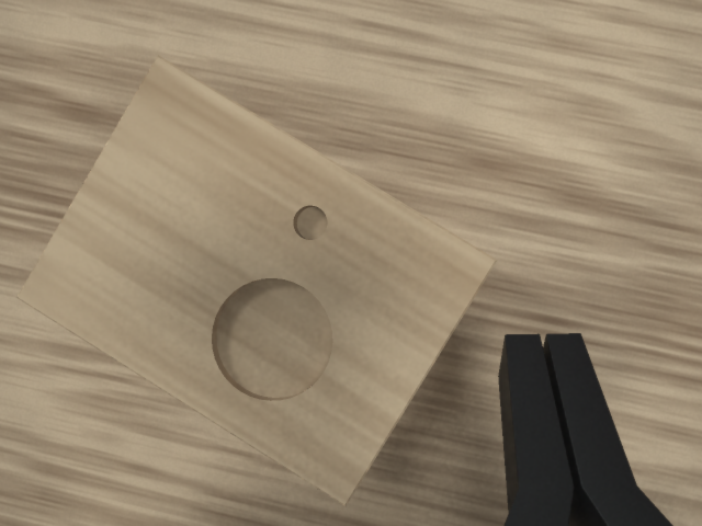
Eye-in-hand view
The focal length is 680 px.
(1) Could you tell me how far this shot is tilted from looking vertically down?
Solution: 7°
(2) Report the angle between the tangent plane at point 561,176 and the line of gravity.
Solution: 90°
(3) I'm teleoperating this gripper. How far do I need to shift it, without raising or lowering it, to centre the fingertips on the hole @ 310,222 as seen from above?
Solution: 6 cm
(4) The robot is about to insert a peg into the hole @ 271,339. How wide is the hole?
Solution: 3 cm
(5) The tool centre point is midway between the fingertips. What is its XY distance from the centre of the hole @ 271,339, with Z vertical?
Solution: 6 cm
